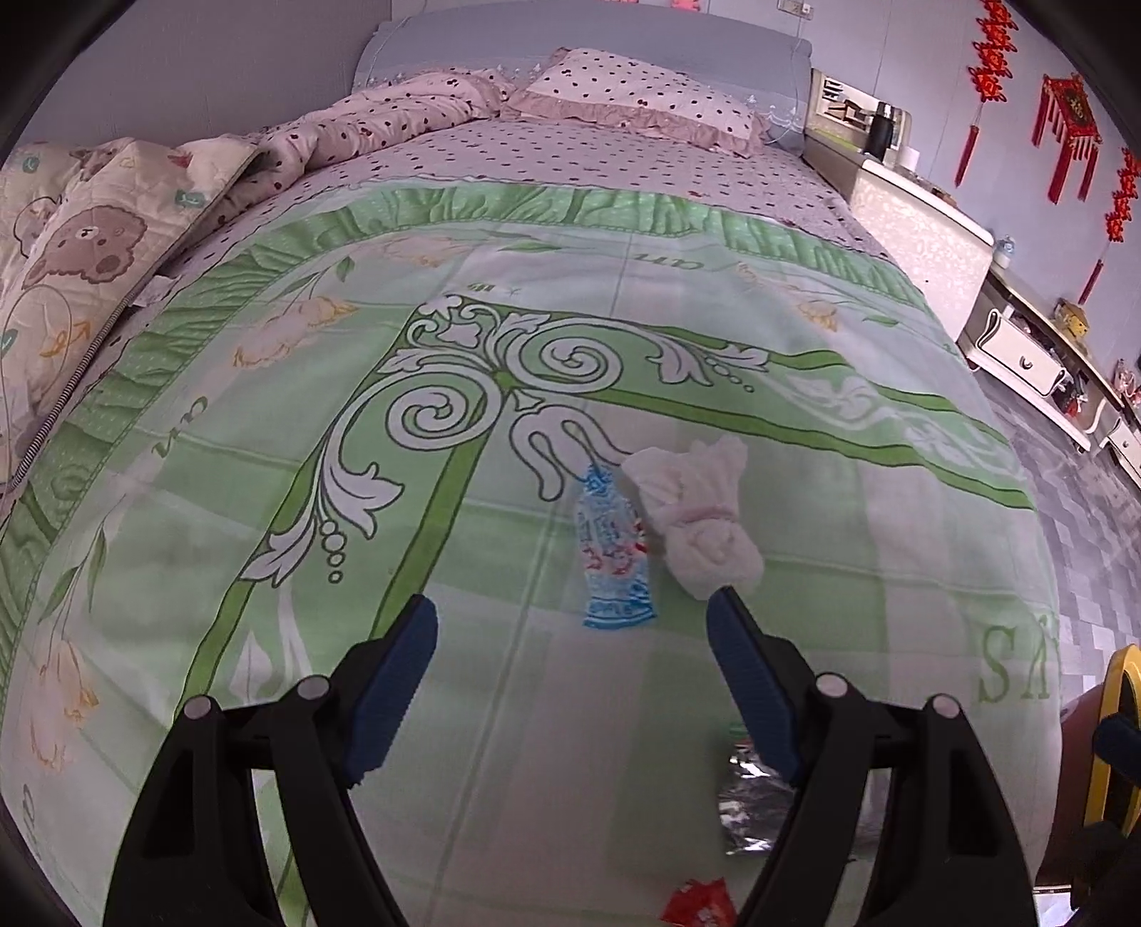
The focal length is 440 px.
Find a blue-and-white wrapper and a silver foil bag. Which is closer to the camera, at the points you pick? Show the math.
Blue-and-white wrapper: at (615, 557), depth ~ 18.2 cm
Silver foil bag: at (746, 799), depth ~ 12.9 cm
Comparison: 12.9 < 18.2
Closer: silver foil bag
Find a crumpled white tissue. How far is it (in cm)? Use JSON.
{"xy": [703, 514], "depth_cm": 17.5}
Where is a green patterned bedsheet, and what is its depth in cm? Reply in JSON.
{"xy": [500, 714], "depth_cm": 15.0}
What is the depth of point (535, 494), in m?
0.21
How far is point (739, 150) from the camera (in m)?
0.91
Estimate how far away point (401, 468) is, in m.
0.22
